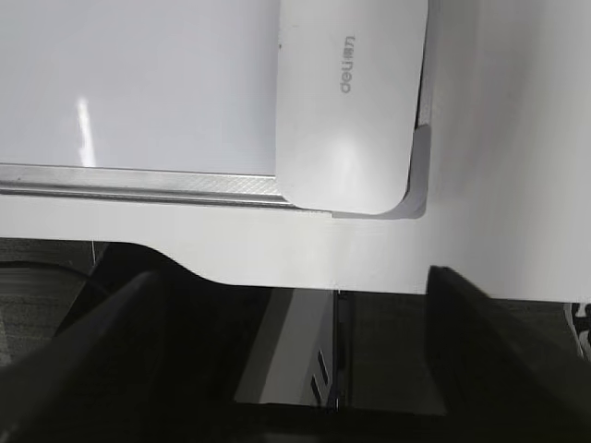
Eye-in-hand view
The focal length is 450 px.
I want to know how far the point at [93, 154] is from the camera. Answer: 0.265 m.
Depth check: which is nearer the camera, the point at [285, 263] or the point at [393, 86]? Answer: The point at [393, 86].
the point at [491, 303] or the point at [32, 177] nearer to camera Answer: The point at [491, 303].
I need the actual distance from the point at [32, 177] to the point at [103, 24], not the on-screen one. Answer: 0.102 m.
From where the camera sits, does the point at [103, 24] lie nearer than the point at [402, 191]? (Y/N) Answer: N.
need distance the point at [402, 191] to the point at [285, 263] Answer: 0.092 m.
